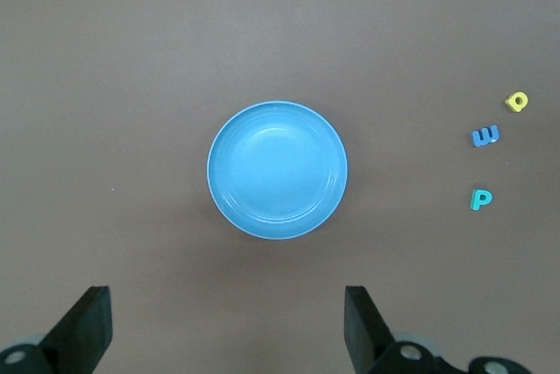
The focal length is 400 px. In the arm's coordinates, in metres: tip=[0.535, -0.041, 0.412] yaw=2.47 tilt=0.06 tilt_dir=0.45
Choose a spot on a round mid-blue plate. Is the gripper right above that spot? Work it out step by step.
Round mid-blue plate: at (276, 160)
Spot straight below the gripper: (253, 148)
Gap right in the picture ~ 0.033 m
Gap up in the picture ~ -0.017 m
Picture right, in the arm's axes = (cos(yaw), sin(yaw)) = (cos(2.47), sin(2.47)) = (-0.783, 0.622)
Picture up, in the arm's axes = (-sin(yaw), cos(yaw)) = (-0.622, -0.783)
Move = gap right * picture right + gap up * picture up = 0.033 * (-0.783, 0.622) + (-0.017) * (-0.622, -0.783) = (-0.015, 0.034) m
New position = tip + move = (0.535, -0.041) + (-0.015, 0.034) = (0.520, -0.007) m
Length of the move = sqrt((-0.015)**2 + 0.034**2) = 0.037 m
Lined up (within 0.02 m)? 0.037 >= 0.02, so no
